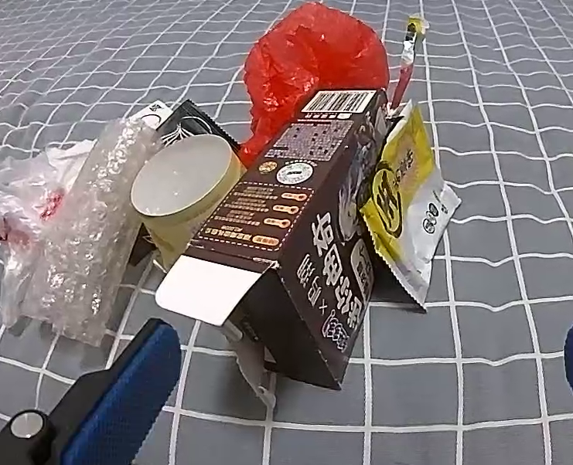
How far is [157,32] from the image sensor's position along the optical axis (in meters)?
0.618

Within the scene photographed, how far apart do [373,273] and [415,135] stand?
0.091 metres

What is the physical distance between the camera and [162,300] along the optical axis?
17.5cm

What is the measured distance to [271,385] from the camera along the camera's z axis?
0.243 meters

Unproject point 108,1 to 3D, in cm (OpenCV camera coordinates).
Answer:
(-35.3, -41.8, 77.8)

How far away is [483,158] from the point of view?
0.354 metres

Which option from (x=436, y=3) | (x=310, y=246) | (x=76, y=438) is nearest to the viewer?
(x=76, y=438)

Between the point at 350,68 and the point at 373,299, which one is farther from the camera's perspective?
the point at 350,68

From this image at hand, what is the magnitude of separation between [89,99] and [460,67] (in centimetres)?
41.3

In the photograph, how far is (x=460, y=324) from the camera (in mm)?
254

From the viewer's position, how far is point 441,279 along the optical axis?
0.279m

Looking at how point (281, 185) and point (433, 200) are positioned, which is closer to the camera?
point (281, 185)

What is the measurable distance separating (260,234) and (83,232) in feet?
0.440

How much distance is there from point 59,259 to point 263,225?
0.148 m

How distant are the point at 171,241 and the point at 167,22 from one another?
501 mm

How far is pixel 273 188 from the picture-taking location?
0.218 meters

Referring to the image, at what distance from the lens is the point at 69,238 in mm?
271

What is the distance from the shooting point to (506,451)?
20.6cm

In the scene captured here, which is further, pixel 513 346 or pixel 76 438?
pixel 513 346

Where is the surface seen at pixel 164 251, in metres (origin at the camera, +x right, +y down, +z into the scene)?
(-0.071, 0.012, 0.271)

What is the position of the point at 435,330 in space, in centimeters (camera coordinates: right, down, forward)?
(8.2, 5.6, 25.4)

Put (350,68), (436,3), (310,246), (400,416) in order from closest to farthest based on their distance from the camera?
(310,246) < (400,416) < (350,68) < (436,3)

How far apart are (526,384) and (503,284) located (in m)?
0.069
